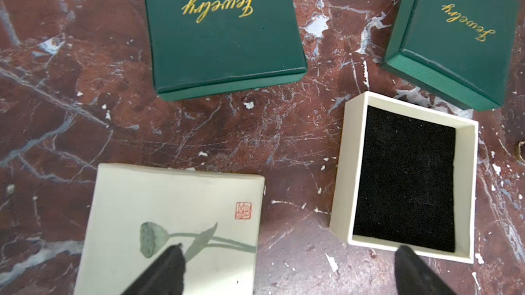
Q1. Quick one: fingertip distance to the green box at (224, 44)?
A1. 4 in

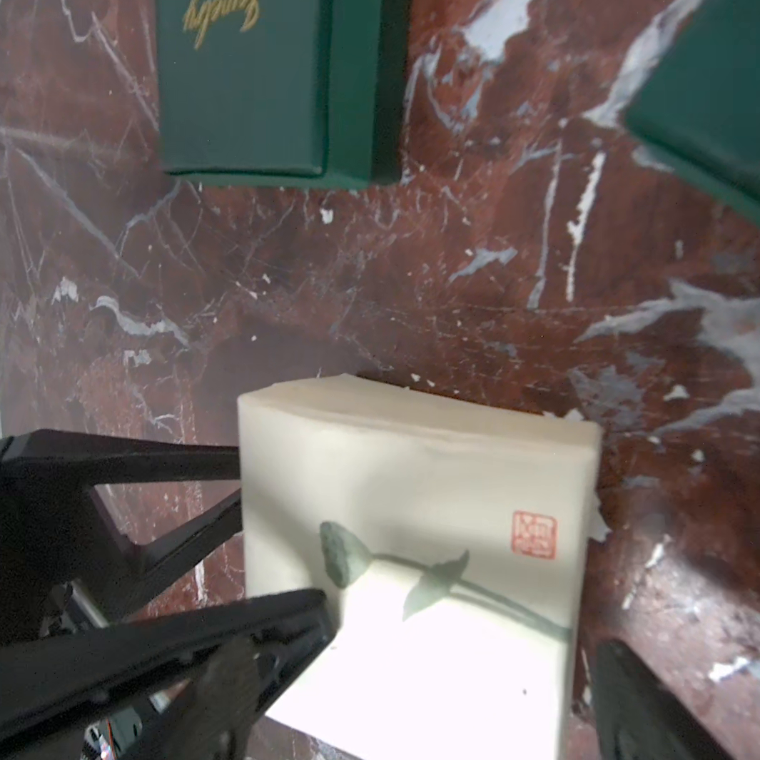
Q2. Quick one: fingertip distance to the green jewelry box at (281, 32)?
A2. 6 in

